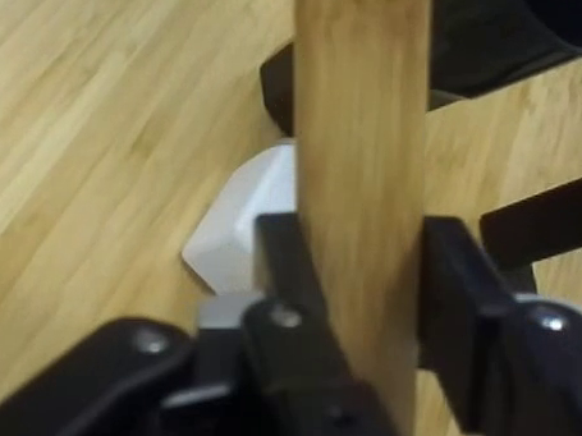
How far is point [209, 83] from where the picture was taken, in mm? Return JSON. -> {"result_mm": 398}
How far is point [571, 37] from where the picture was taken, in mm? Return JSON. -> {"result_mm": 372}
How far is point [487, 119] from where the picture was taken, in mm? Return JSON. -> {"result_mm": 557}
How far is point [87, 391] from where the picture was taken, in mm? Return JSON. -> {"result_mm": 108}
